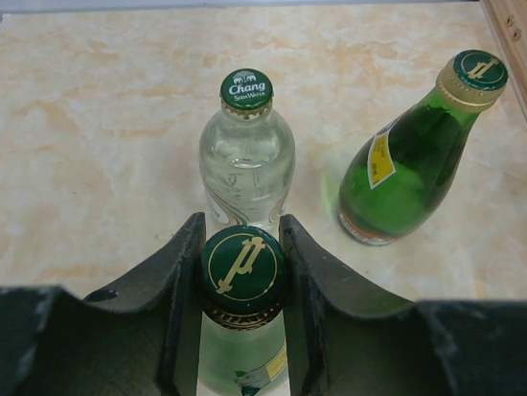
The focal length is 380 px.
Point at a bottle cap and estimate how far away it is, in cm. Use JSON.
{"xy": [472, 80], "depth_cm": 16.8}
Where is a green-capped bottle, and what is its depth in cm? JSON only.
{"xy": [400, 175], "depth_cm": 22.7}
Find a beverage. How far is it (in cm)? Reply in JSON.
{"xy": [247, 144], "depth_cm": 21.5}
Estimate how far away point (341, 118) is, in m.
0.385
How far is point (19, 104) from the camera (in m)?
0.399
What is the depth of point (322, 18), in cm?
45.3
